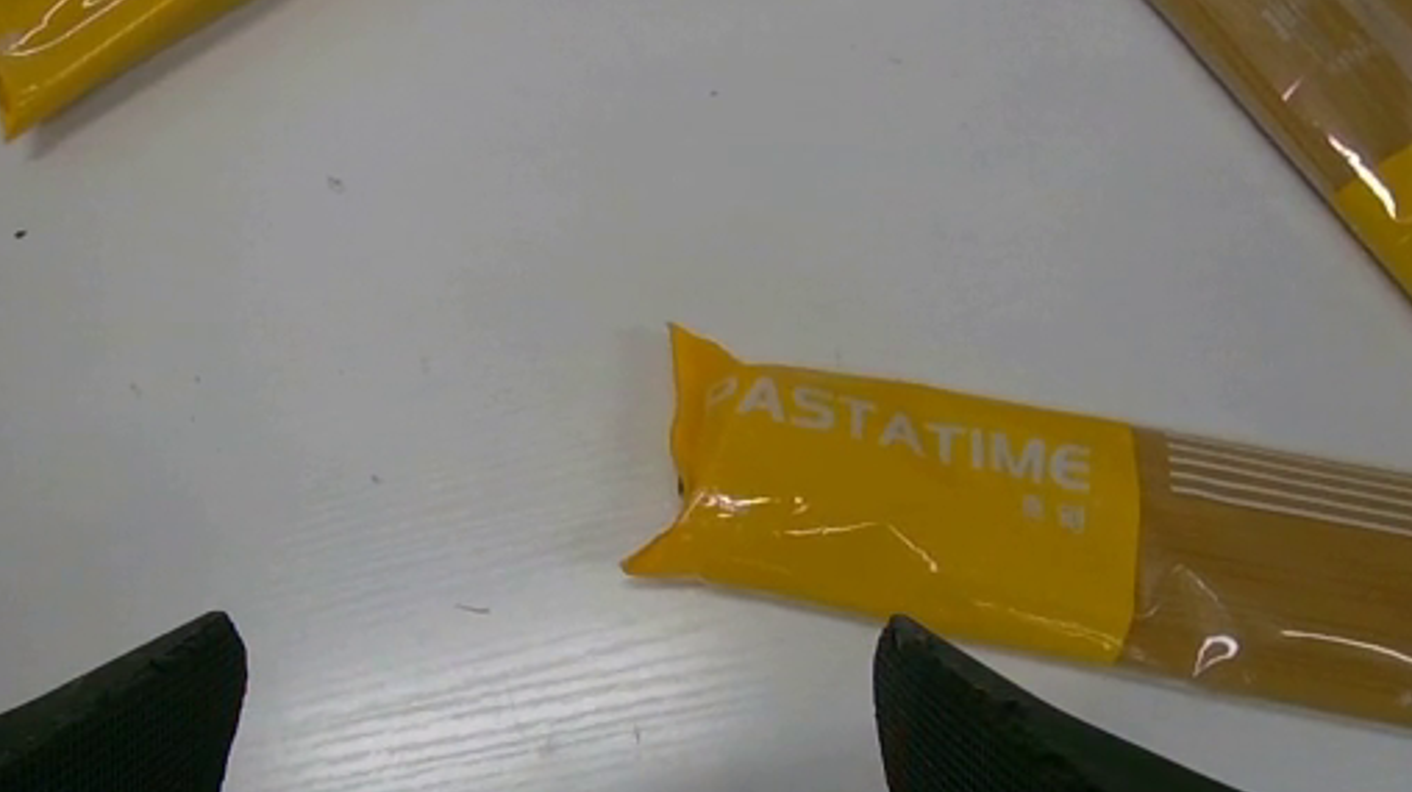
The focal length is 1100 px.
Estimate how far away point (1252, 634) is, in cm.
32.9
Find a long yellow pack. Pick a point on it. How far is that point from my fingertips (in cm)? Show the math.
Where the fingertips would meet: at (550, 632), depth: about 14.9 cm
Long yellow pack: at (1210, 562), depth: about 33.1 cm
Ahead = object depth - fingertip depth = 33.1 - 14.9 = 18.2 cm
Right of the fingertips: about 19.4 cm
Down from the fingertips: about -0.1 cm
Straight-line distance = sqrt(ahead^2 + right^2 + down^2) = sqrt(18.2^2 + 19.4^2 + (-0.1)^2) = 26.6 cm
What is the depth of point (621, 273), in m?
0.391
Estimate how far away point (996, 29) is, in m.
0.406
